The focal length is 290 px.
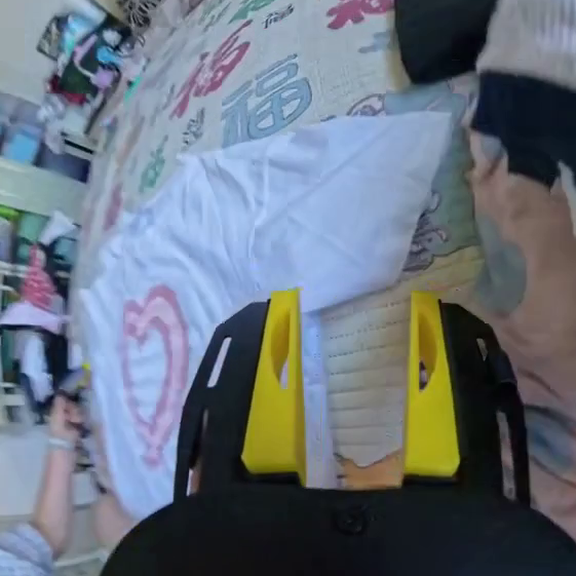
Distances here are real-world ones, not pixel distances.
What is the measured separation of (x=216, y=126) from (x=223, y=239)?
18.4 centimetres

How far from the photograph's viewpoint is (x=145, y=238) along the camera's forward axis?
1.493ft

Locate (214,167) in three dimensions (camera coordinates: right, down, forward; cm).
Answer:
(-9.7, -14.9, 34.9)

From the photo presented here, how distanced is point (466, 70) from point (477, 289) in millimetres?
183

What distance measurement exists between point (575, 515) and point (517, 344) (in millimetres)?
94

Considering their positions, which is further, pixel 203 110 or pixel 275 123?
pixel 203 110

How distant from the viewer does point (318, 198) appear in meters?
0.237

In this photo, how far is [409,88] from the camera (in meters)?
0.199

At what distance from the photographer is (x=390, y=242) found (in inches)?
7.58

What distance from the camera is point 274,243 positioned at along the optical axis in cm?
26.1

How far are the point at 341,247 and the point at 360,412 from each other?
0.122 metres

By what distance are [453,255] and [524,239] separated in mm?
61

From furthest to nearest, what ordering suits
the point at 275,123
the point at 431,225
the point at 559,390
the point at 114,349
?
the point at 114,349 → the point at 275,123 → the point at 431,225 → the point at 559,390

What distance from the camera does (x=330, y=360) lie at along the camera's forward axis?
8.29 inches

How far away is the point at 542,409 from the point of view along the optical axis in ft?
0.307

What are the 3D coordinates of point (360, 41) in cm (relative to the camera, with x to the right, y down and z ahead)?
(6.2, -26.7, 24.1)

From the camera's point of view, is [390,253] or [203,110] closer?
[390,253]

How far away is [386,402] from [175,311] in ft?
0.926

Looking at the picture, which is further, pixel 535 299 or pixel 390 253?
pixel 390 253

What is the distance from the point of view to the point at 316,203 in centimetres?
23.7

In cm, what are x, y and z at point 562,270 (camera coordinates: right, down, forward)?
(10.8, -0.8, 8.1)

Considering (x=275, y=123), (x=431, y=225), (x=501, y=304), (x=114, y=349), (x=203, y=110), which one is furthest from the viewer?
(x=114, y=349)

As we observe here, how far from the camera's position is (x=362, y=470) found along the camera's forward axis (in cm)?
18.1
